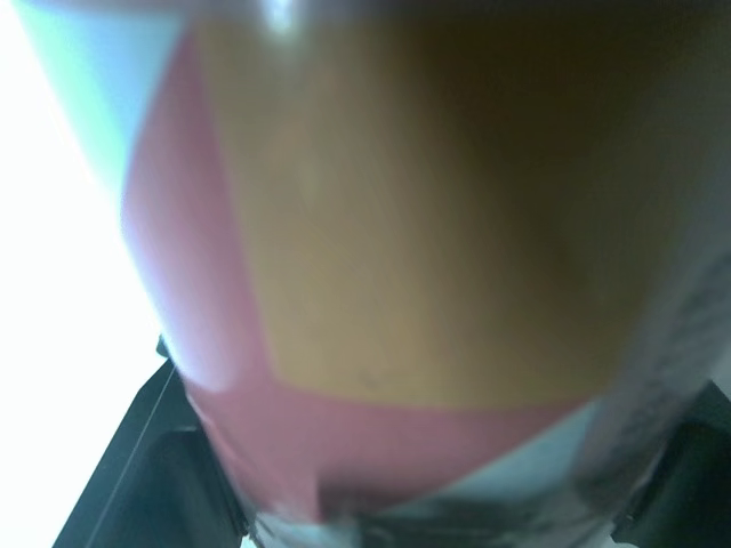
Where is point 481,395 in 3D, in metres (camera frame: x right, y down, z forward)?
(0.013, 0.014, 0.049)

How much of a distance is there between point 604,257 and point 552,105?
0.055ft

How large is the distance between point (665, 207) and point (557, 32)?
0.069 ft

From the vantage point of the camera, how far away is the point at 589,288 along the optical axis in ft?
0.152

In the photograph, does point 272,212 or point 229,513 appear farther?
point 229,513

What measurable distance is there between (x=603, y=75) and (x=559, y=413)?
3.6 cm

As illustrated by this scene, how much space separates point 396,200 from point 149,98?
1.15 inches

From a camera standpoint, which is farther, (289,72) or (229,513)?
(229,513)

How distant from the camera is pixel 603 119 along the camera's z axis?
0.128 feet

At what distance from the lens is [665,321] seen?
52mm

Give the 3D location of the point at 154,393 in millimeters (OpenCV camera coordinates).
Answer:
(-30, 17, 64)

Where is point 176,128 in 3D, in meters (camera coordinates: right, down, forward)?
(-0.020, -0.015, 0.047)

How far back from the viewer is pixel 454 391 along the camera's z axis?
0.161 feet

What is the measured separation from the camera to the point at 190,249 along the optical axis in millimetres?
53

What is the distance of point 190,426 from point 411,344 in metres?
0.036

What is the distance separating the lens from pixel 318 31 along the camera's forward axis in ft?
0.125

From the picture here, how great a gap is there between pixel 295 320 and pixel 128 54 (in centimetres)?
3.3

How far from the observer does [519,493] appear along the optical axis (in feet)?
0.182

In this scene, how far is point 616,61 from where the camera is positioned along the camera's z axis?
0.123ft

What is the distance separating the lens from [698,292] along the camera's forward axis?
2.05 inches
